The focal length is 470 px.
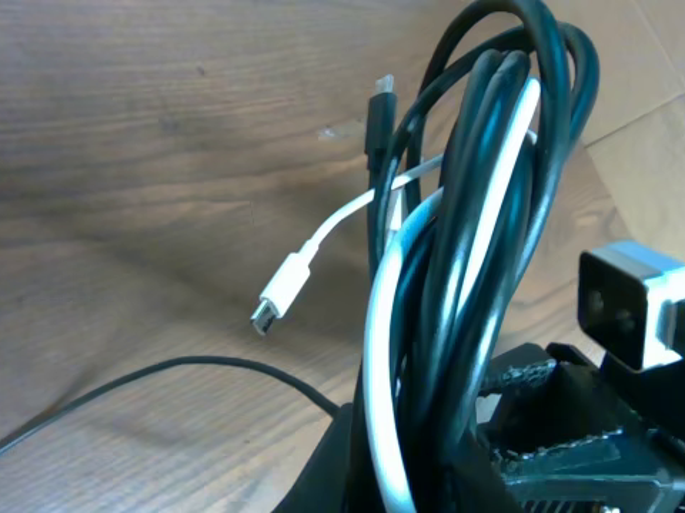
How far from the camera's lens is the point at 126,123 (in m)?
0.351

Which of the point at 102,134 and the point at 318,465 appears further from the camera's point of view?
the point at 102,134

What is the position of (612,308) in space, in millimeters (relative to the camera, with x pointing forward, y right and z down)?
(170, 105, 20)

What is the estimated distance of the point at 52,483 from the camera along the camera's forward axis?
26.2 centimetres

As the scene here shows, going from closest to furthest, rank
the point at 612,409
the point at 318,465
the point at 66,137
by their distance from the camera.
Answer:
1. the point at 318,465
2. the point at 612,409
3. the point at 66,137

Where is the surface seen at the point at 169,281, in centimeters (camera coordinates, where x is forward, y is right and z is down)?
(32.9, -11.7, 1.7)

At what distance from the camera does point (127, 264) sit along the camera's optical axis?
31.9cm

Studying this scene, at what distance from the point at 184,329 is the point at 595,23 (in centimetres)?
77.2

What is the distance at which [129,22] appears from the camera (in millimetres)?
380

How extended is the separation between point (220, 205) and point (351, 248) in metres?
0.121

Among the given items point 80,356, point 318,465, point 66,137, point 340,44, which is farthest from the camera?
point 340,44

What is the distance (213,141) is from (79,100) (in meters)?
0.092

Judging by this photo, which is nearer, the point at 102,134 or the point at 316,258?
the point at 102,134

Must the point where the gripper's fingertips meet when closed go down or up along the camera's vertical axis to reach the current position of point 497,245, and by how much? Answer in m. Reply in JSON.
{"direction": "up", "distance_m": 0.036}

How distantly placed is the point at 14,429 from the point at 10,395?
1.8 cm

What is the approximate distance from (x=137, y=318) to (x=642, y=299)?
11.26 inches

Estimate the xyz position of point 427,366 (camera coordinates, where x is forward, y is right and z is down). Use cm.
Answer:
(7.3, 1.4, 1.8)

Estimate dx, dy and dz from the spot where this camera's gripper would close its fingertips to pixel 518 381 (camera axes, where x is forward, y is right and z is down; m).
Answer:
(0.107, 0.071, 0.023)

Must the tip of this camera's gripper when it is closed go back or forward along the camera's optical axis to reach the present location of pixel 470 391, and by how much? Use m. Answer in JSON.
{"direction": "back", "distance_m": 0.024}

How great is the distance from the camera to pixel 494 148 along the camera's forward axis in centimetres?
7.3

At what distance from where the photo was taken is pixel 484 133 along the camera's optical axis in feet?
0.243

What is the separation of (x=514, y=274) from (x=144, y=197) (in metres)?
0.316

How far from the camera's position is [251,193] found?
38.7cm

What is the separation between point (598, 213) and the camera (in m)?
0.718

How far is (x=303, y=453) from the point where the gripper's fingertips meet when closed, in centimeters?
26.9

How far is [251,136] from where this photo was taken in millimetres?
406

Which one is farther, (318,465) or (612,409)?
(612,409)
